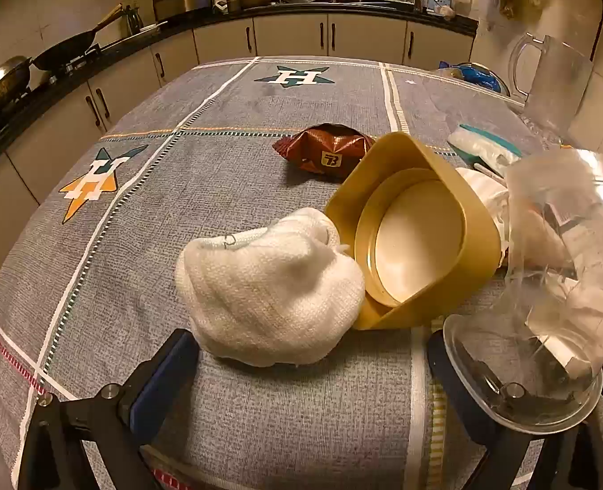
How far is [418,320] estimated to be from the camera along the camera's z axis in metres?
0.09

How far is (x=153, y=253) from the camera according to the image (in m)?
0.14

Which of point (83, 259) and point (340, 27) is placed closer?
point (83, 259)

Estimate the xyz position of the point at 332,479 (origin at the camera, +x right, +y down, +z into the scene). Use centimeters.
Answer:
(1.1, 8.8, 7.5)

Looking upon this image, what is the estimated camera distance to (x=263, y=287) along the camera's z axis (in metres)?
0.07

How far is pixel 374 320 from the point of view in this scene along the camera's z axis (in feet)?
0.31

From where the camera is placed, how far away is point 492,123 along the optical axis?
0.24 meters

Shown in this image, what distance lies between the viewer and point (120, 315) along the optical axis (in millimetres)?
118

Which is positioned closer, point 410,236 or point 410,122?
point 410,236

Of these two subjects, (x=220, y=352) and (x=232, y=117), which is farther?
(x=232, y=117)

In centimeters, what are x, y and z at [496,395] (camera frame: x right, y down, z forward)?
(5.8, 4.4, 5.7)

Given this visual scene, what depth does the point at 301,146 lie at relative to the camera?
0.16 m

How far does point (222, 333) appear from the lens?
75mm

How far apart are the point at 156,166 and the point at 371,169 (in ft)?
0.57

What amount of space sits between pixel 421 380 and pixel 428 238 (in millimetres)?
61

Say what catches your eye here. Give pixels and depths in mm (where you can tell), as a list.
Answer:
- brown snack wrapper (326, 150): 156 mm
- crumpled white cloth (266, 291): 72 mm
- yellow tub (417, 228): 109 mm
- clear plastic cup (551, 295)

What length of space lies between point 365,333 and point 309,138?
0.372 ft

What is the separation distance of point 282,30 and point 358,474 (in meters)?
1.45
